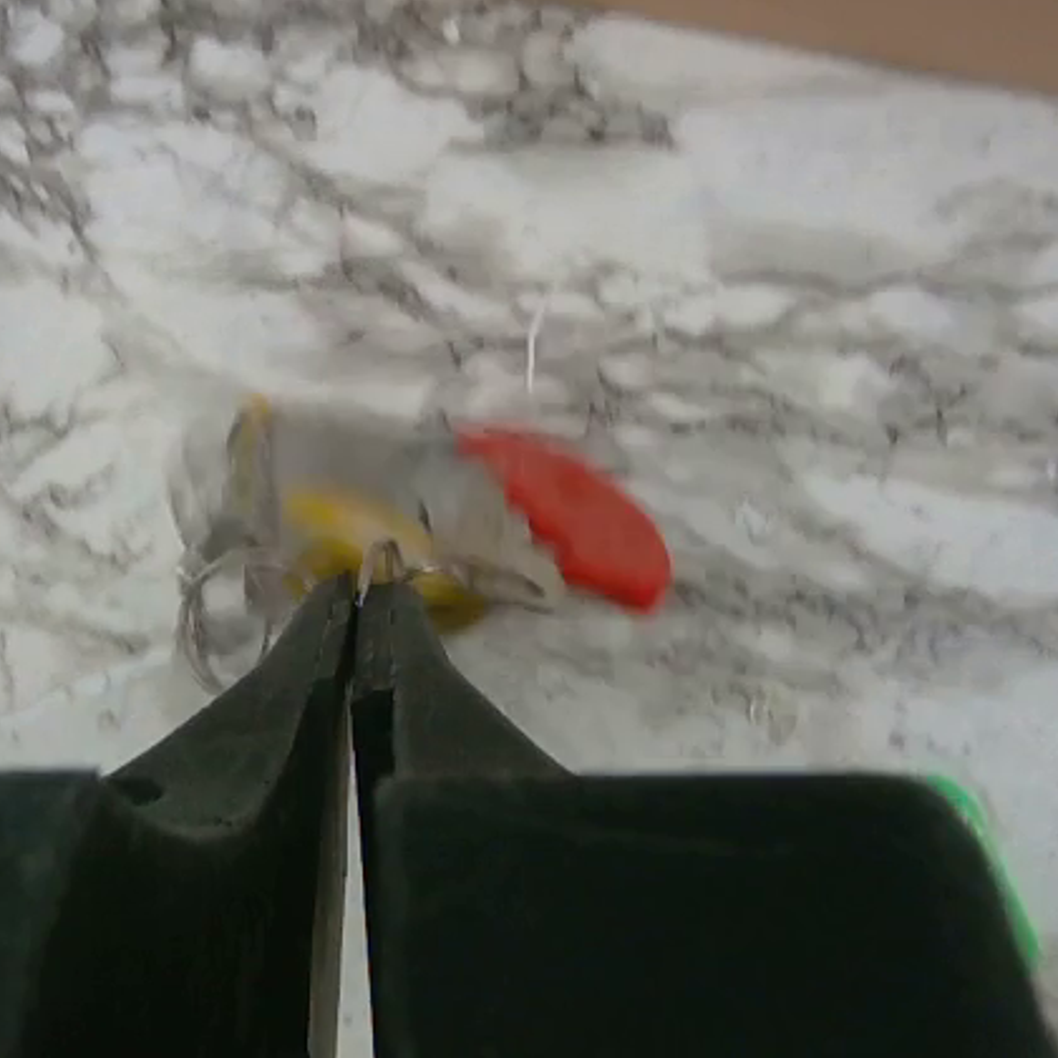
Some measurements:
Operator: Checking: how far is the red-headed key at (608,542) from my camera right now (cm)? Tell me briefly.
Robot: The depth of the red-headed key at (608,542) is 26.0 cm.
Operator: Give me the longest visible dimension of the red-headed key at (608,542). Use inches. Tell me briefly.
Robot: End to end, the red-headed key at (608,542) spans about 2.7 in.
